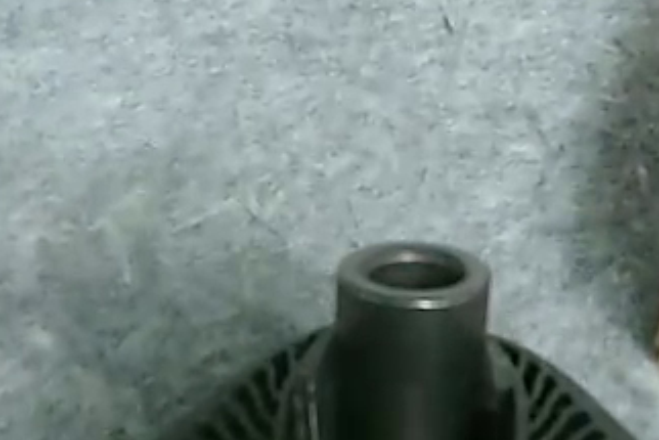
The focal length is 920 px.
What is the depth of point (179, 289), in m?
0.206
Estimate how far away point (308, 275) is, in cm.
20.6
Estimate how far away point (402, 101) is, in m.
0.235
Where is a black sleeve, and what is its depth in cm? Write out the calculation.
Pixel: (406, 428)
Endpoints: (314, 398), (496, 398)
Size in the image = 496 - 314 = 182 px
Physical size ≈ 2.3 cm
Depth = focal length · physical size / size in the image = 920 · 2.3 / 182 = 11.6 cm
